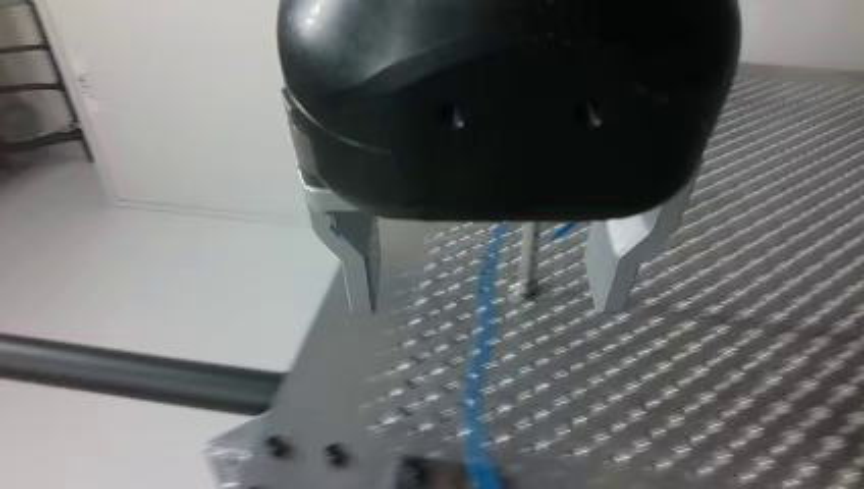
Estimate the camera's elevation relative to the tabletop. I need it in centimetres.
26.5
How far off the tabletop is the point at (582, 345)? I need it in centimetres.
0.0
